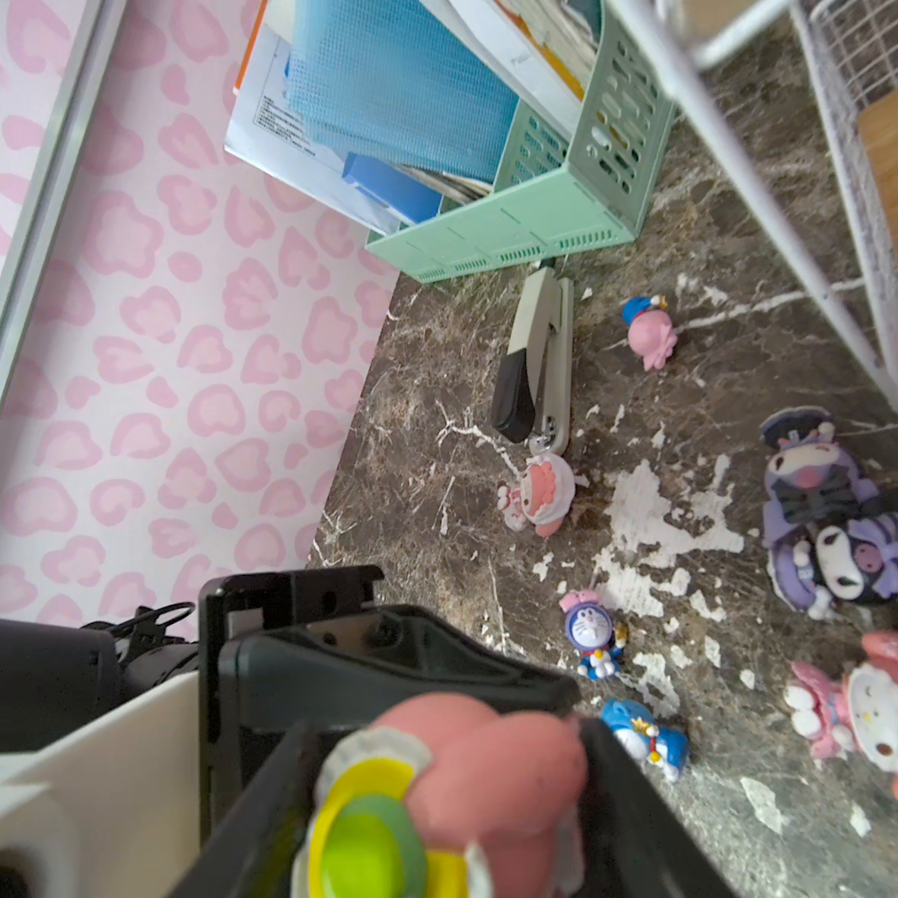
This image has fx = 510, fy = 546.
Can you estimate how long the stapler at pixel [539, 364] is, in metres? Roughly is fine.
Roughly 0.15 m at its longest.
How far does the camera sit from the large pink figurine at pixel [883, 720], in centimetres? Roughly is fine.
Somewhere near 20 cm.
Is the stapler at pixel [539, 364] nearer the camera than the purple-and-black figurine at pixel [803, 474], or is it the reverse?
That's the purple-and-black figurine.
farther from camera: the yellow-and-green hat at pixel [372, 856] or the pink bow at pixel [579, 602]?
The pink bow, it's more distant.
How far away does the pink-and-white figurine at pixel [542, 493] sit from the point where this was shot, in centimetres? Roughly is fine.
36 cm from the camera.
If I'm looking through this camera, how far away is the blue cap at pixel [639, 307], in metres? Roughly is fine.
Roughly 0.36 m.
